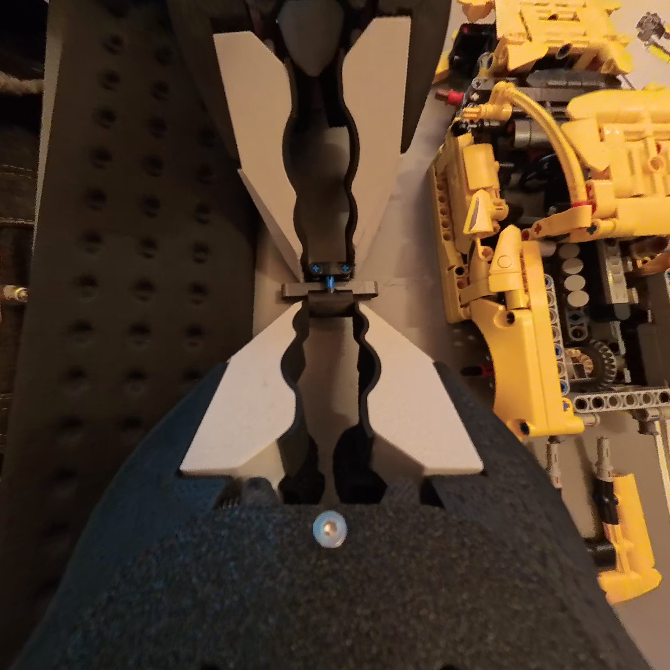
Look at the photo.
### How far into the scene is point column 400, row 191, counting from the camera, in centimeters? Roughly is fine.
18 cm

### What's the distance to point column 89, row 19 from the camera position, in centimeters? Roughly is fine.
15 cm

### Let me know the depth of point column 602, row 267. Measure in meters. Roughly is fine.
0.13 m

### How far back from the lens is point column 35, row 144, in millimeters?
185 mm

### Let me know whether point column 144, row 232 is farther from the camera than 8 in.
no

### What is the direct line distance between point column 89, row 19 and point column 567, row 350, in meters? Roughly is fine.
0.31 m

